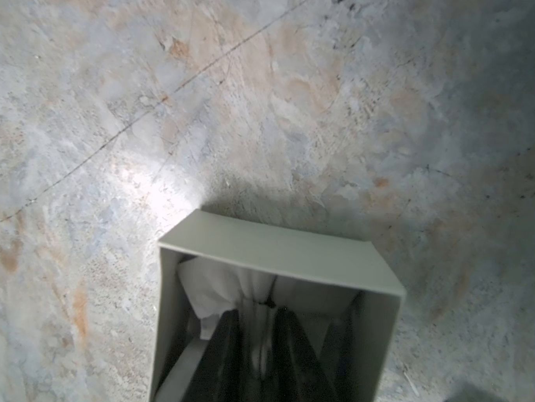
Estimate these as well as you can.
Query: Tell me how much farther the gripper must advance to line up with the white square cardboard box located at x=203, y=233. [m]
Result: approximately 0.015 m
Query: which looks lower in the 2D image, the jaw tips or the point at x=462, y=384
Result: the point at x=462, y=384
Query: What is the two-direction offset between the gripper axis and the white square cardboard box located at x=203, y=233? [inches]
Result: left by 0.7 in, up by 1.1 in
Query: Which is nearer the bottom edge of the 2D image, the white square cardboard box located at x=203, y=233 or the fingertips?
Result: the fingertips
